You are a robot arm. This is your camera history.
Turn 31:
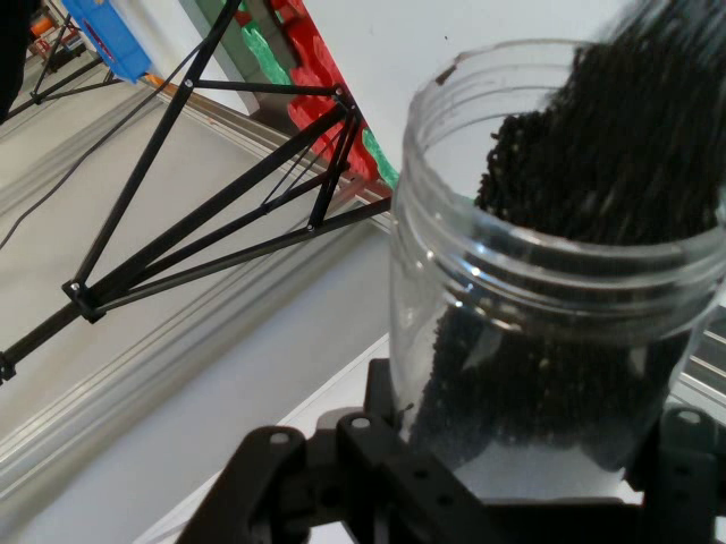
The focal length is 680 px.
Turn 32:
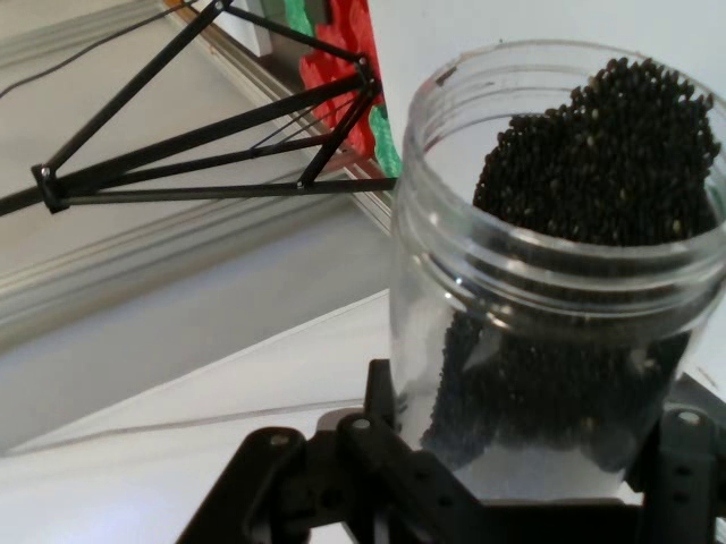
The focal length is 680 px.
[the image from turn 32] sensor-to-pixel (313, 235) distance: 1.15 m
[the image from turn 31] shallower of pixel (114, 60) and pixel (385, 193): pixel (385, 193)
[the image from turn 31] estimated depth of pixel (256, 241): 1.30 m
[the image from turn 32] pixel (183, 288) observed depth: 1.09 m
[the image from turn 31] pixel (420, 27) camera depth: 0.56 m
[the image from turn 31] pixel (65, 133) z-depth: 2.67 m
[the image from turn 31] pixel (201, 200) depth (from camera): 1.70 m
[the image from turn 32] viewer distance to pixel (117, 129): 1.69 m
